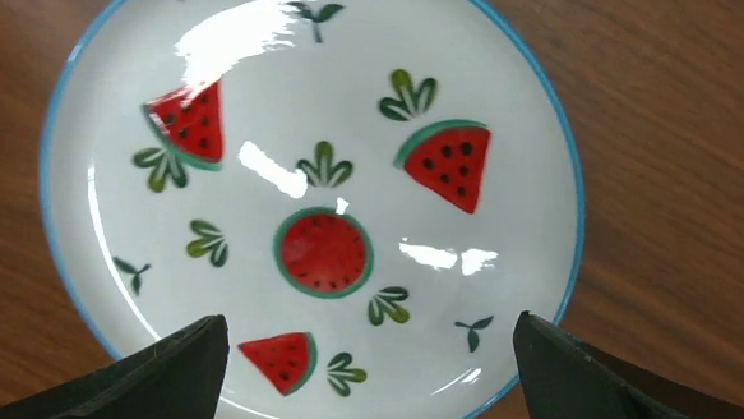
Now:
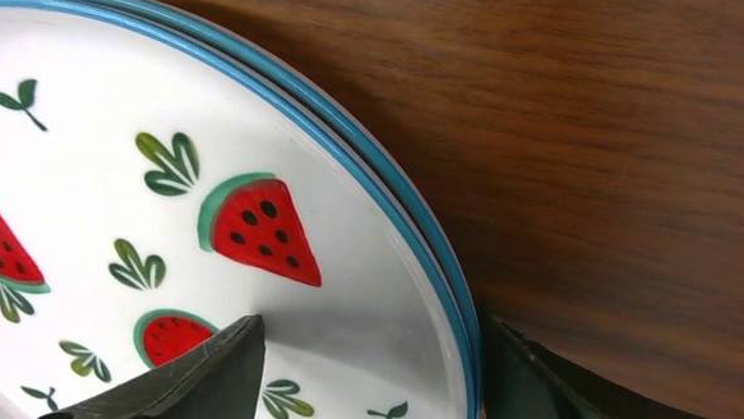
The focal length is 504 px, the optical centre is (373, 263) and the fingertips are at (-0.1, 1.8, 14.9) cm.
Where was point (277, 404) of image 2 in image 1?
[379, 308]
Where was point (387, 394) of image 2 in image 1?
[480, 308]
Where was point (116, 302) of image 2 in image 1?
[283, 192]
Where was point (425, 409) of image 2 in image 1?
[506, 324]
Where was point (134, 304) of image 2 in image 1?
[300, 198]
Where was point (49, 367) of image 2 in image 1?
[160, 242]
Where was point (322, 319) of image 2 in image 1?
[458, 240]
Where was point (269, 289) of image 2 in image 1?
[430, 208]
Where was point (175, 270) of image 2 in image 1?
[359, 177]
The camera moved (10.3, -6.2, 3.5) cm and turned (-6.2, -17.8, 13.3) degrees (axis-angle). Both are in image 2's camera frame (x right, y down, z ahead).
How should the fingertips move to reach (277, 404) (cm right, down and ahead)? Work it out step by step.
In image 1: (379, 308)
Lens distortion: small
Without the rotation = (379, 308) rotated by (6.2, 17.8, -13.3) degrees = (544, 233)
Disparity in x = 544 - 277 = 267 px
Pixels from centre = 544 - 373 = 171 px
Depth = (focal length * move right - pixels from centre * move ahead) / disparity = (504 * 10.3 - 171 * 3.5) / 267 = (5191.2 - 598.5) / 267 = 4592.7 / 267 = 17.2 cm
Right of the camera = (x - centre x) * depth / focal length = (277 - 373) * 17.2 / 504 = -3.3 cm
Down from the camera = (y - centre y) * depth / focal length = (404 - 263) * 17.2 / 504 = 4.8 cm
Offset = (right, down, depth) - fingertips = (-3.3, 4.8, 17.2) - (-0.1, 1.8, 14.9) = (-3.2, 3.0, 2.3) cm
Is that point where the fingertips would close? no
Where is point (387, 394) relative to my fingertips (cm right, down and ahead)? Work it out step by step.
In image 1: (480, 308)
Lens distortion: small
Without the rotation = (480, 308) rotated by (6.2, 17.8, -13.3) degrees = (662, 207)
Disparity in x = 662 - 387 = 275 px
Pixels from centre = 662 - 373 = 289 px
Depth = (focal length * move right - pixels from centre * move ahead) / disparity = (504 * 10.3 - 289 * 3.5) / 275 = (5191.2 - 1011.5) / 275 = 4179.7 / 275 = 15.2 cm
Right of the camera = (x - centre x) * depth / focal length = (387 - 373) * 15.2 / 504 = 0.4 cm
Down from the camera = (y - centre y) * depth / focal length = (394 - 263) * 15.2 / 504 = 4.0 cm
Offset = (right, down, depth) - fingertips = (0.4, 4.0, 15.2) - (-0.1, 1.8, 14.9) = (0.5, 2.2, 0.3) cm
Is that point where the fingertips would close? maybe
